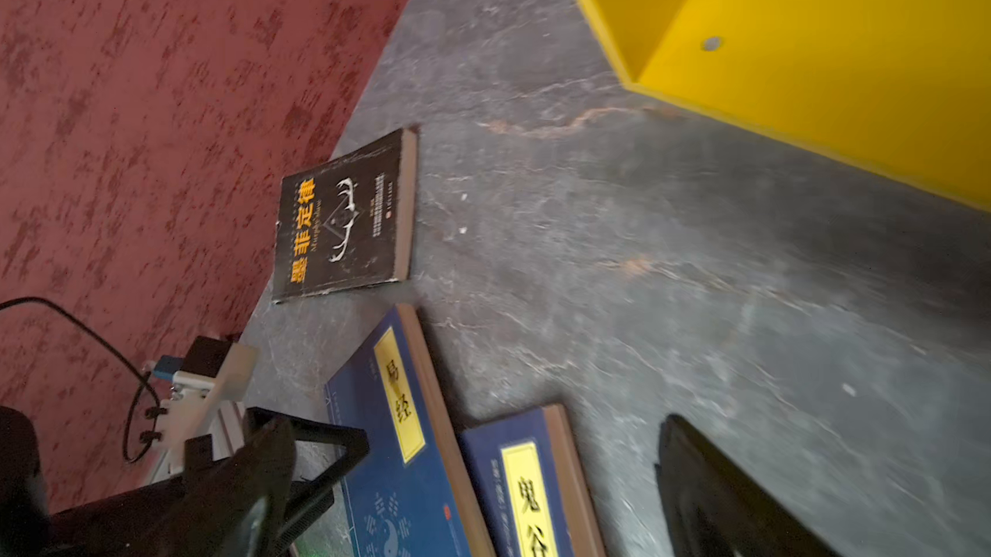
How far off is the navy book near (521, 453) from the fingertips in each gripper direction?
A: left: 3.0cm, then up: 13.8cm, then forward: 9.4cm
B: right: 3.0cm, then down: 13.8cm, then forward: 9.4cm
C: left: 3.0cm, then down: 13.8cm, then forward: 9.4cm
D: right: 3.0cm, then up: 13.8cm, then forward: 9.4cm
B

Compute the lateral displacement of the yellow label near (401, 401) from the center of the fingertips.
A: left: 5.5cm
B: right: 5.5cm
A

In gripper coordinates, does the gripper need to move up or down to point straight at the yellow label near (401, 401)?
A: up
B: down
B

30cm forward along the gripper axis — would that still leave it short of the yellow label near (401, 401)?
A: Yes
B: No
B

